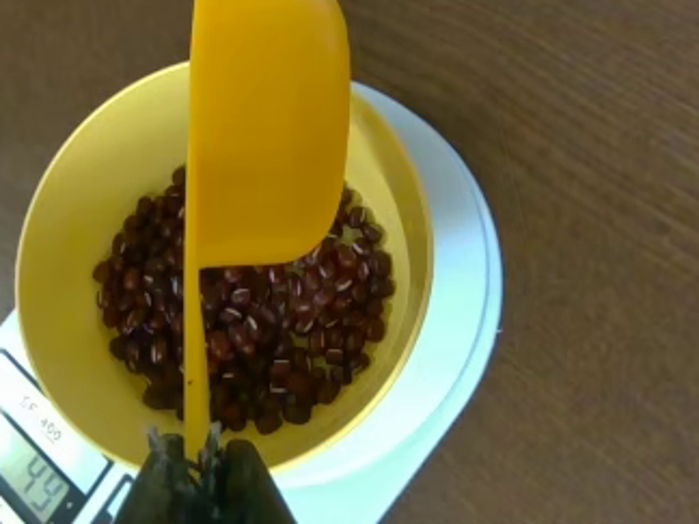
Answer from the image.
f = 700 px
How far from the camera would you say pixel (141, 70) is? Answer in a sentence. The photo places pixel (141, 70) at a depth of 30.6 centimeters.
Which one's nearer, pixel (115, 356) or pixel (680, 244)? Answer in a sentence. From the camera's viewpoint, the closer of pixel (115, 356) and pixel (680, 244) is pixel (115, 356).
Let me know the depth of pixel (564, 393). Answer in a sentence. From where the picture was taken, pixel (564, 393) is about 25.1 centimeters away.
Where along the depth axis is pixel (598, 395), counting from the camera? Answer in a sentence. From the lens, pixel (598, 395) is about 25.0 centimeters away.
How far does pixel (564, 393) sit from pixel (551, 302)? Answer in a sentence. The actual distance between pixel (551, 302) and pixel (564, 393) is close to 3.0 centimeters.
How far is pixel (646, 216) from where the picture was taken? Answer in a sentence. Pixel (646, 216) has a depth from the camera of 26.2 centimeters.
Would you say pixel (551, 302) lies more than 14 centimeters from where the camera is? yep
Pixel (598, 395) from pixel (646, 216), distance? Answer in a sentence. The actual distance between pixel (598, 395) and pixel (646, 216) is close to 6.4 centimeters.
